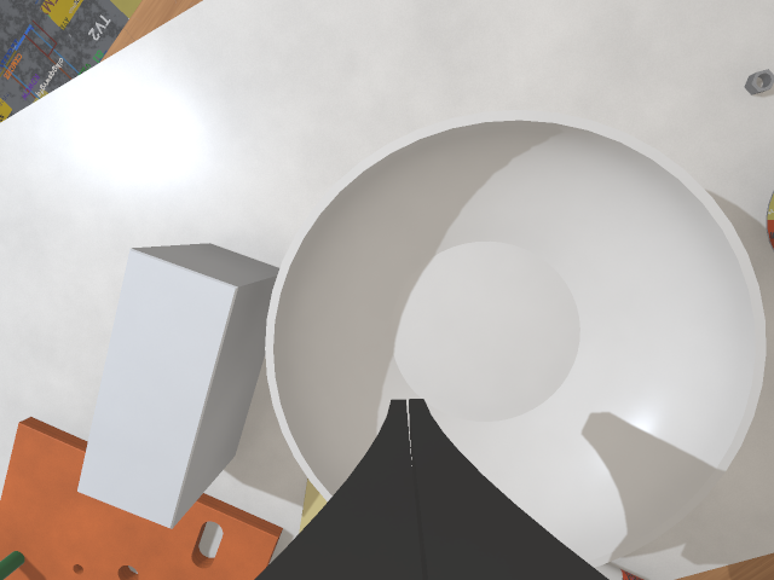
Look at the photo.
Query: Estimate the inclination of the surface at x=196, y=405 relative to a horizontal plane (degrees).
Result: 1°.
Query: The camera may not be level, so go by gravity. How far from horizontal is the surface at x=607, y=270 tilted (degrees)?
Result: 31°.
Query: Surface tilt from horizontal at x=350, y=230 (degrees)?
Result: 49°.
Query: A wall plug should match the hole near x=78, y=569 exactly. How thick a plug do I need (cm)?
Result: 0.8 cm.
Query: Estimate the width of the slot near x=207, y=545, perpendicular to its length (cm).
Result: 1.6 cm.
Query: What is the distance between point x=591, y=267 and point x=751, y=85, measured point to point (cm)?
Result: 11.7 cm.
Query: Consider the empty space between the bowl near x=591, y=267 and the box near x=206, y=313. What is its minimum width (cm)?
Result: 1.3 cm.
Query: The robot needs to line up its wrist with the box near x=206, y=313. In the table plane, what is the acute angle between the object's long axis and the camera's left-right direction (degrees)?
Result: 71°.
